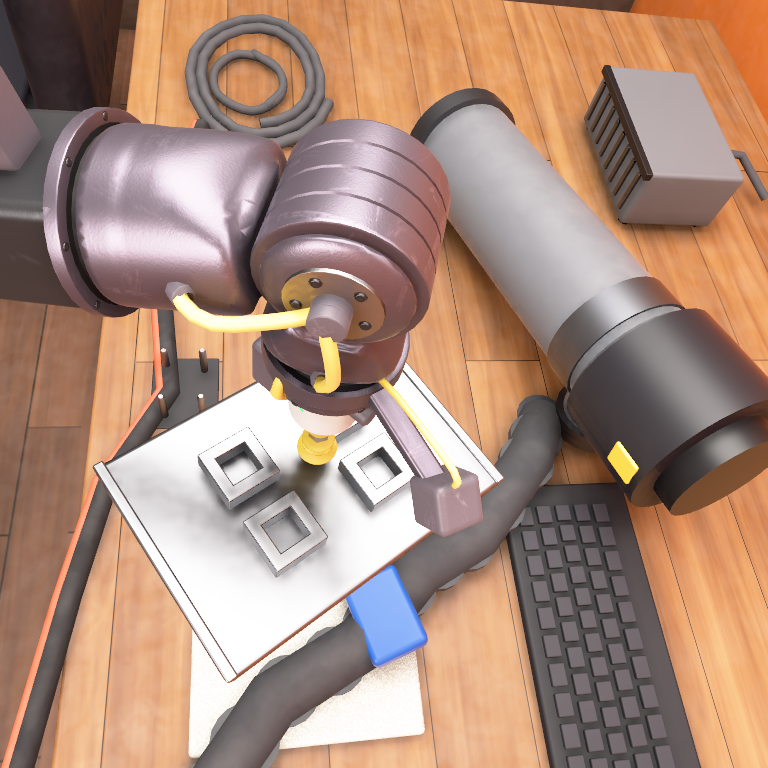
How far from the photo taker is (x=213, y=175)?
0.253 metres

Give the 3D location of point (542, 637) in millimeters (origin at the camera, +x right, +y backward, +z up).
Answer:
(193, -855, -309)

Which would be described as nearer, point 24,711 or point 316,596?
point 316,596

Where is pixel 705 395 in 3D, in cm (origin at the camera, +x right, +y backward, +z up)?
(34.4, -75.0, -1.2)

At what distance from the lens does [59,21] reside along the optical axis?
4.018 ft

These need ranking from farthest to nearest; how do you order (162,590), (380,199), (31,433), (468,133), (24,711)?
(31,433)
(468,133)
(162,590)
(24,711)
(380,199)

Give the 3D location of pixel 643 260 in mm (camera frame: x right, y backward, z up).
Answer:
(457, -1235, 217)

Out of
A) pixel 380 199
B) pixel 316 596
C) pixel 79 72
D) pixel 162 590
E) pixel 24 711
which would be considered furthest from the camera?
pixel 79 72

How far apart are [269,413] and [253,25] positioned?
1172mm

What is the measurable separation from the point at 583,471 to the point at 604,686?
0.291 meters

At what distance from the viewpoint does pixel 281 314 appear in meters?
0.254

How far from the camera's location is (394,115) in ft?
4.337

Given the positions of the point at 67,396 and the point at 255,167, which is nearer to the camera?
the point at 255,167

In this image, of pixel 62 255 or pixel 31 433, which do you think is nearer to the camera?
pixel 62 255

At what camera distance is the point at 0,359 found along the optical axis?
5.671ft

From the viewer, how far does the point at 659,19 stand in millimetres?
1636

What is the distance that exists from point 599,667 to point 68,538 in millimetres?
1182

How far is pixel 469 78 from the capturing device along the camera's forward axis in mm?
1414

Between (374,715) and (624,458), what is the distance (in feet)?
1.330

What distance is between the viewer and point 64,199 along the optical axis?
25.2 cm

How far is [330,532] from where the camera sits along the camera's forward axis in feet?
1.396

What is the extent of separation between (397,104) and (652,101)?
0.463 m

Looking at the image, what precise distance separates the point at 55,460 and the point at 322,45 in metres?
1.087
